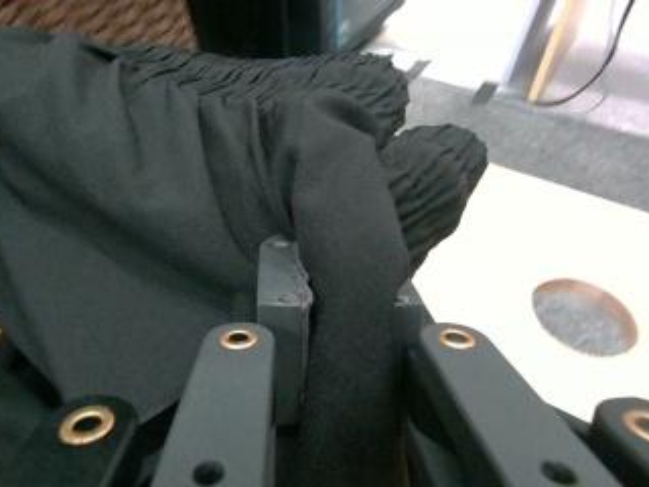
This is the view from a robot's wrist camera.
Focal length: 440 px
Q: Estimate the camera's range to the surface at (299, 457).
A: ~8 cm
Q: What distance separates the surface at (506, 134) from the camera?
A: ~128 cm
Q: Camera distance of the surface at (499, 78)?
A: ~146 cm
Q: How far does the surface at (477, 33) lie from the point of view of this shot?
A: ~153 cm
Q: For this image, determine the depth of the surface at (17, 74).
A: ~14 cm
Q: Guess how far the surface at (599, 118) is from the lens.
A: ~130 cm
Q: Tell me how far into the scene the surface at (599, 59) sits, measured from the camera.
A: ~136 cm
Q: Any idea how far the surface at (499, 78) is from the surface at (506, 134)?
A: ~29 cm
